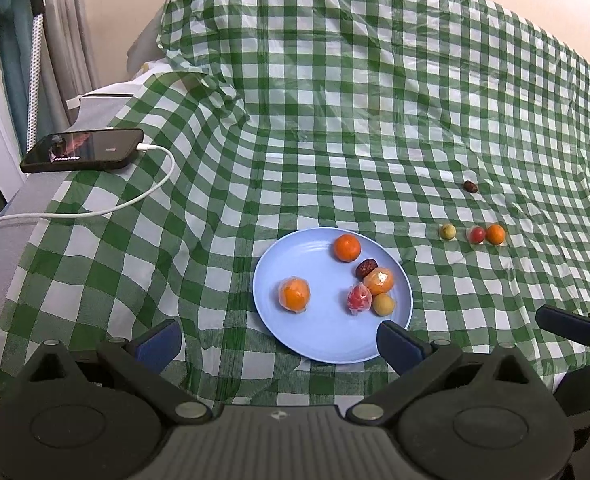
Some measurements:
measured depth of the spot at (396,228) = 18.3 inches
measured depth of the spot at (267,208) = 18.7 inches
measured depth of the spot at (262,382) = 11.1 inches
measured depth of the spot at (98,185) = 10.3 inches
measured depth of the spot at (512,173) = 23.5 inches
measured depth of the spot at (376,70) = 22.5 inches
